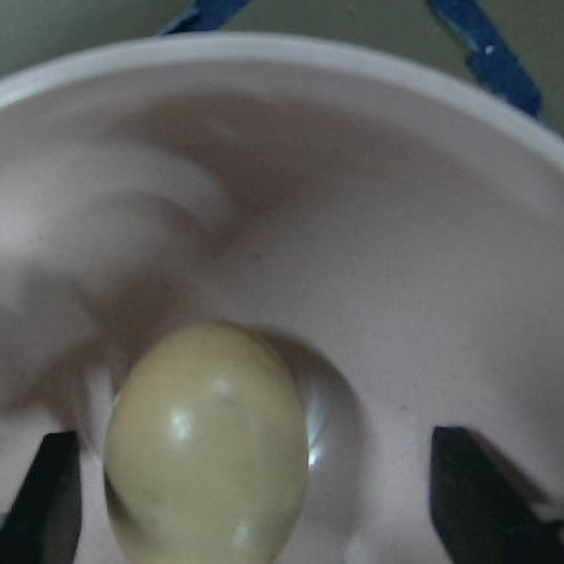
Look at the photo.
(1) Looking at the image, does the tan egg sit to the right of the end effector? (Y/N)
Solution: N.
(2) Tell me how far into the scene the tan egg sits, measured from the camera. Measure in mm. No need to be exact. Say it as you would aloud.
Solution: One hundred twenty-eight millimetres.
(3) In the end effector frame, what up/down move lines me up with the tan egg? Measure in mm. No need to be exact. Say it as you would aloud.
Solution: Twenty millimetres up.
